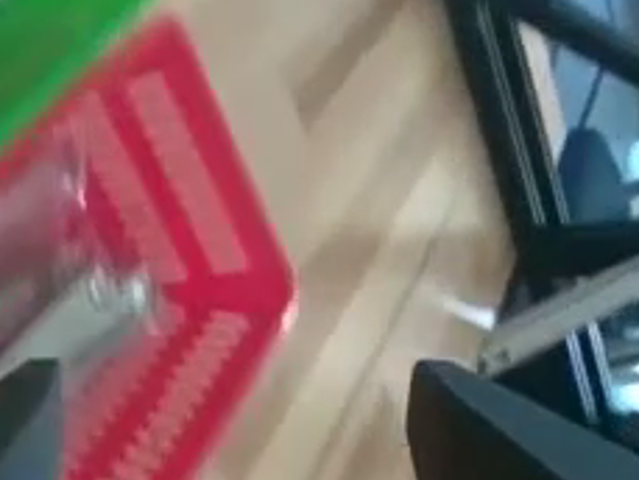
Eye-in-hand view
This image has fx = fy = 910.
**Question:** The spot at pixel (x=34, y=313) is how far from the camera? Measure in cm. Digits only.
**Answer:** 27.5

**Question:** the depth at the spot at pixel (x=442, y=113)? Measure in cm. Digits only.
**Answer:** 60.3

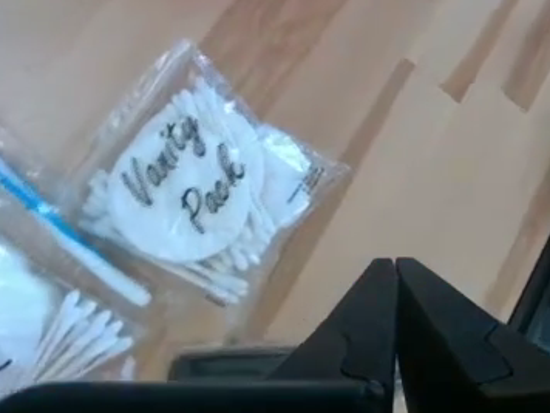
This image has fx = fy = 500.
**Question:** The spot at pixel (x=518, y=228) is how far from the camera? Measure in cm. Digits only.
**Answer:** 29.0

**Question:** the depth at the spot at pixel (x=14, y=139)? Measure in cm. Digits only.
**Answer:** 23.5

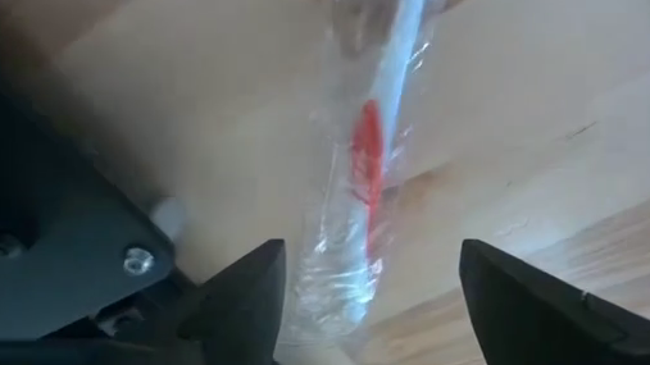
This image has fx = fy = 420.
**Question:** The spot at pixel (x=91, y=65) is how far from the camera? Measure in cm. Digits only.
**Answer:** 12.0

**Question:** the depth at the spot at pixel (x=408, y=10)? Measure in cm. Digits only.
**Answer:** 10.8

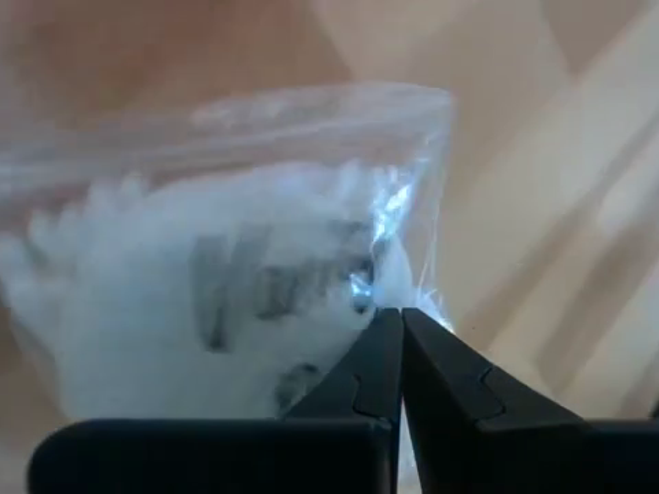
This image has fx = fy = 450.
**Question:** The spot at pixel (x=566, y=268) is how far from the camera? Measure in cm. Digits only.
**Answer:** 15.5

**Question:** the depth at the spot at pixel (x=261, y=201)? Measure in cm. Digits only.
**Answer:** 10.3

